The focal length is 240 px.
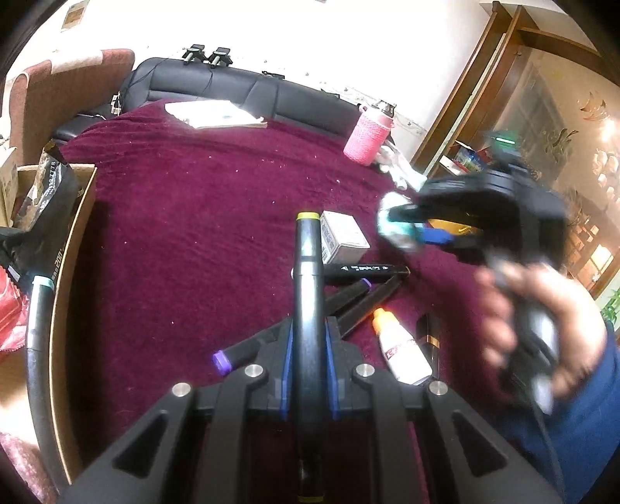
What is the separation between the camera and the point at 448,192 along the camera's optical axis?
13.4 centimetres

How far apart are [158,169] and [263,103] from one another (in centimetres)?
121.6

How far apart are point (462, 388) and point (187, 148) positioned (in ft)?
1.467

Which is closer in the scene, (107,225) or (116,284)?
(116,284)

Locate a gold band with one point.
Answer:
(434, 340)

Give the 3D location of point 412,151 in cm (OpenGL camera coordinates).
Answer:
(86.8, 92.5, -171.9)

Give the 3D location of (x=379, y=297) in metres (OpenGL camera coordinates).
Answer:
(0.062, -0.032, -0.201)

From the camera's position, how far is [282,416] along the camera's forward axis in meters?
0.064

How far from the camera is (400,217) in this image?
201mm

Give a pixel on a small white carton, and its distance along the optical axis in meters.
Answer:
(343, 239), 0.204 meters

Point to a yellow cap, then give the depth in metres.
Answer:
[308, 248], 0.125 metres

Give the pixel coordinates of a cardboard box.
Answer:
[76,248]

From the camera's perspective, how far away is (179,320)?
128mm

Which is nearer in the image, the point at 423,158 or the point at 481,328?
the point at 481,328

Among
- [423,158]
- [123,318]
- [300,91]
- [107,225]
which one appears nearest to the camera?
[123,318]

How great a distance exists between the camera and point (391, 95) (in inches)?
54.60

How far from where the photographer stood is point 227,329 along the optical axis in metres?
0.138

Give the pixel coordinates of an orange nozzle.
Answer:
[383,319]

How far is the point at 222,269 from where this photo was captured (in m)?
0.170

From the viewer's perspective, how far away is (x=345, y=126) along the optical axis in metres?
1.364

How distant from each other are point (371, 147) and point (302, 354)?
0.541 meters

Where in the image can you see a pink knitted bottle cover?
[368,136]

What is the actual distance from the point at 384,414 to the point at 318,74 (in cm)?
176.9
